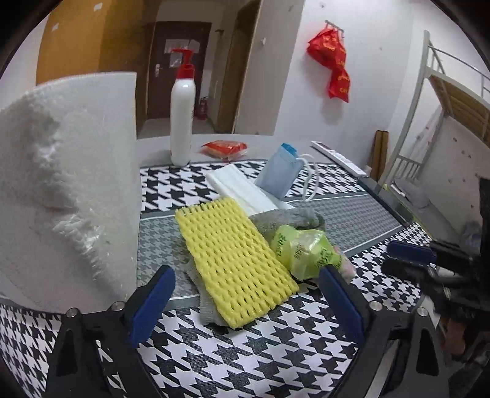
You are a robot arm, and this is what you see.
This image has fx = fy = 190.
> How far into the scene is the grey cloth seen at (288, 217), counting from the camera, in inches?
about 7 inches
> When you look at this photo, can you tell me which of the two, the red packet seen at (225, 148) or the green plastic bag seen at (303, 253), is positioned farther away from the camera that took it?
the red packet
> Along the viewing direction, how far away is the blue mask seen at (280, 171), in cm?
about 22 centimetres
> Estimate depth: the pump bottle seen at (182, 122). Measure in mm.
about 250 millimetres
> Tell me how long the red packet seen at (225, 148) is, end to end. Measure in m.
about 0.09 metres
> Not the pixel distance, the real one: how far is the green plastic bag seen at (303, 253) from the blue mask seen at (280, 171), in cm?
about 11 centimetres
